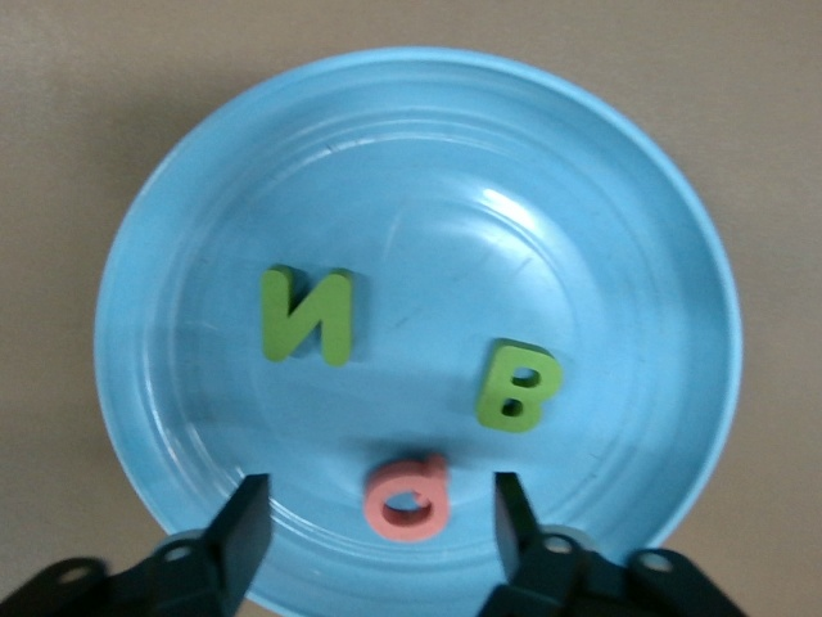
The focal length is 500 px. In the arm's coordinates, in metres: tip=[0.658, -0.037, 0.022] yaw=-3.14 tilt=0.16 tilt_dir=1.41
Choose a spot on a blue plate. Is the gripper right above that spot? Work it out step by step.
Blue plate: pixel (617, 257)
Spot straight below the gripper: (384, 463)
Error right in the image ≈ 0.073 m
Error up in the image ≈ 0.076 m
Image right, in the arm's axes = (cos(yaw), sin(yaw)) = (cos(-3.14), sin(-3.14)) = (-1.000, -0.002)
Image up, in the arm's axes = (-sin(yaw), cos(yaw)) = (0.002, -1.000)
Move = error right · image right + error up · image up = 0.073 · (-1.000, -0.002) + 0.076 · (0.002, -1.000) = (-0.073, -0.076) m
New position = tip + move = (0.658, -0.037) + (-0.073, -0.076) = (0.585, -0.113) m
Length of the move = √((-0.073)² + (-0.076)²) = 0.105 m
Lined up (within 0.02 m)? 0.105 ≥ 0.02, so no
